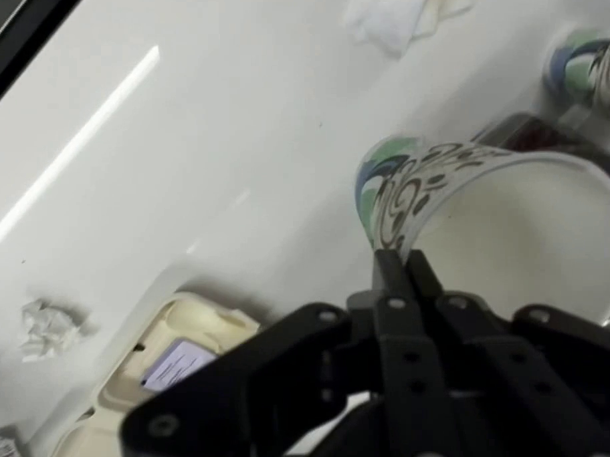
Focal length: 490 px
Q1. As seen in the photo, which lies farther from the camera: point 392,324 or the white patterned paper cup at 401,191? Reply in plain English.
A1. The farther one is the white patterned paper cup at 401,191.

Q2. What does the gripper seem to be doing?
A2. Handling a patterned cup

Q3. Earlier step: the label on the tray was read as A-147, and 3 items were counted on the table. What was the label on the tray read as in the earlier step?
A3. The label on the tray was read as A-147.

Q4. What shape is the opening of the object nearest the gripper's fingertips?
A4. The opening is round.

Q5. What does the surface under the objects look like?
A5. It is a smooth, shiny white surface that reflects light.

